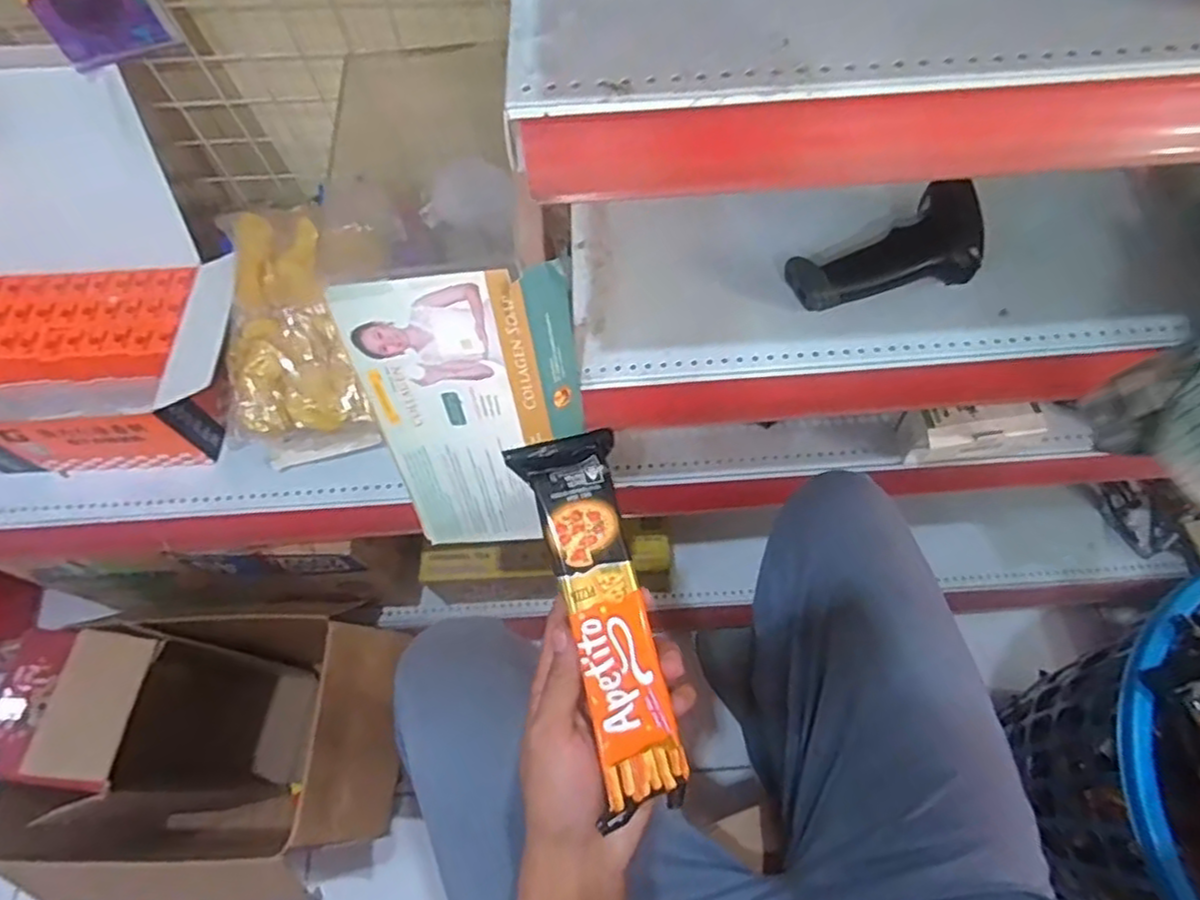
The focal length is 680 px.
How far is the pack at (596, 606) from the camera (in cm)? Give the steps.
Endpoints: (555, 440), (648, 801)
Actual size ≈ 19.2 cm
Size in the image = √((648 − 555)² + (801 − 440)²) = 373 px
Distance from the camera = focal length × actual size ÷ size in the image = 680 × 19.2 ÷ 373 = 35.0 cm
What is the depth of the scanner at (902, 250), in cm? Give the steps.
Endpoints: (784, 265), (984, 227)
Actual size ≈ 16.3 cm
Size in the image = √((984 − 784)² + (265 − 227)²) = 204 px
Distance from the camera = focal length × actual size ÷ size in the image = 680 × 16.3 ÷ 204 = 54.3 cm
